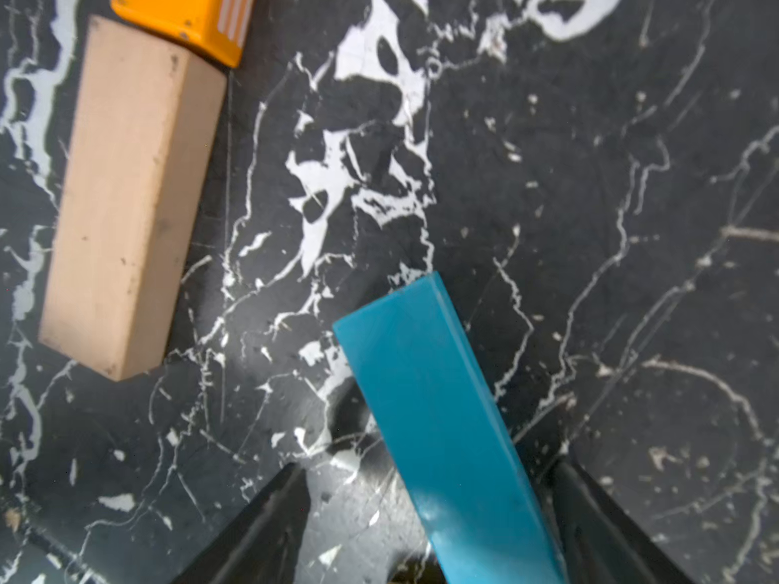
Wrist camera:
Question: Should the hand be moved left or right to match up with the yellow block @ <199, 12>?
Answer: left

Question: What's the distance between the gripper's fingertips and the wooden block @ <152, 91> (cm)? A rough figure will do. Write numbers in words.
Answer: twelve centimetres

Question: What distance along the pointing axis separates the jaws from the yellow block @ <199, 12> (cm)? A rough figure will do. Write numbers in words.
Answer: four centimetres

